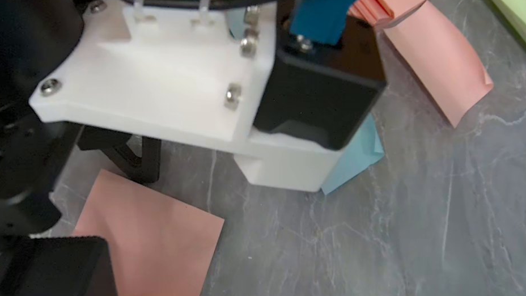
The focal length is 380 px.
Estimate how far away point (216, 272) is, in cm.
21.8
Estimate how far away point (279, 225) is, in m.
0.23
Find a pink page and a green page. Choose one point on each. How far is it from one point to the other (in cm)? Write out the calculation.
Pink page: pixel (427, 39), depth: about 28.1 cm
Green page: pixel (522, 3), depth: about 28.7 cm
Difference in the image plane: about 8.0 cm
Depth difference = 28.7 - 28.1 = 0.6 cm
Distance = sqrt(difference in the image plane^2 + depth difference^2) = sqrt(8.0^2 + 0.6^2) = 8.0 cm
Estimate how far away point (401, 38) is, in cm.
27.6
